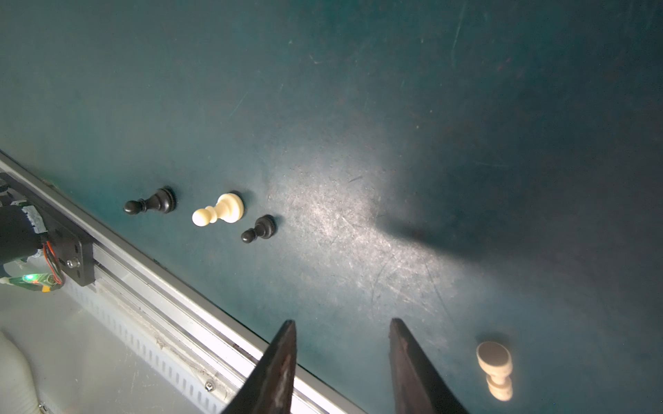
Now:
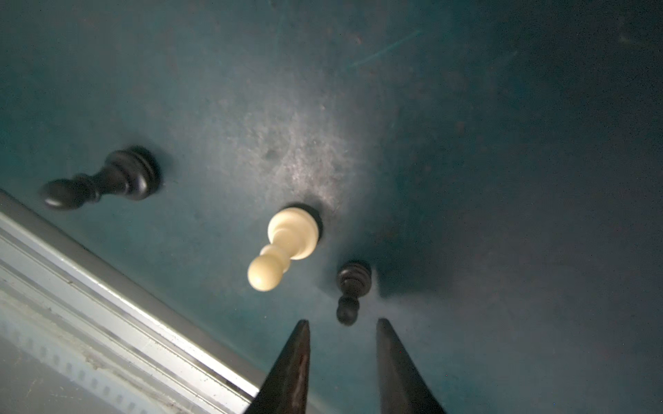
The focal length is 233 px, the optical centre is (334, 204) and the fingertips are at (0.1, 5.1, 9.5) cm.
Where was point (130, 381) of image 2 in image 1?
[179, 355]
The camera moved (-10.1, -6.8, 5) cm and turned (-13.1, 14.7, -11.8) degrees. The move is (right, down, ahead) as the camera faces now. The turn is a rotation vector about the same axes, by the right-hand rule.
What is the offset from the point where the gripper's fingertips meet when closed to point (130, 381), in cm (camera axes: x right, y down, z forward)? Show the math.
Same point in image 1: (179, 355)
Lens distortion: small
Corrected for the turn = (179, 355) rotated by (13.1, -14.7, 11.8) degrees = (70, 271)
Shift in y = 271 - 381 = -110 px
Pixels from centre = 271 - 204 = 67 px
Depth = (focal length * move down - pixels from centre * move ahead) / shift = (233 * (-6.8) - 67 * 5) / (-110) = (-1584.4 - 335) / (-110) = -1919.4 / (-110) = 17.4 cm
Right of the camera ≈ -15.4 cm
Down from the camera ≈ 12.4 cm
From the fingertips = (right, down, depth) - fingertips = (-15.4, 12.4, 17.4) - (0.1, 5.1, 9.5) = (-15.5, 7.3, 7.9) cm
Would closing now pinch that exact spot? no
